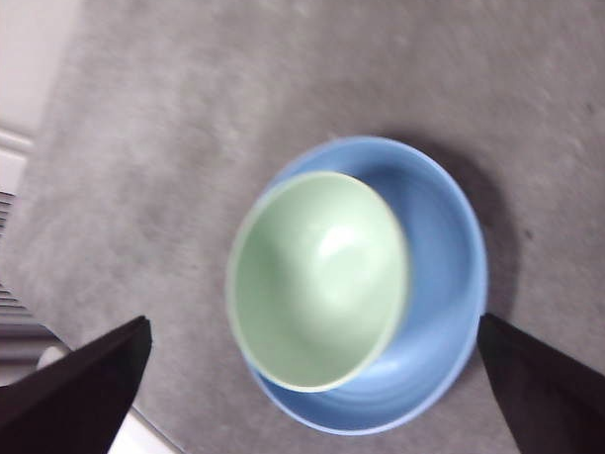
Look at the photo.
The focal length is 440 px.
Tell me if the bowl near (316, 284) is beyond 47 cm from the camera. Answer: no
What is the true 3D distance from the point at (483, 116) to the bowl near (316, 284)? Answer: 16.8 cm
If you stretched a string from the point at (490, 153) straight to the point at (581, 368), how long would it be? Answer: 22.2 cm
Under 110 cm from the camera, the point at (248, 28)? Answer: yes
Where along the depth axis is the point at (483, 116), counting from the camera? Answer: 29.4 cm
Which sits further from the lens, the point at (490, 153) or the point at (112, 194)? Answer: the point at (112, 194)
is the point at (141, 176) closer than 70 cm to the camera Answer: yes
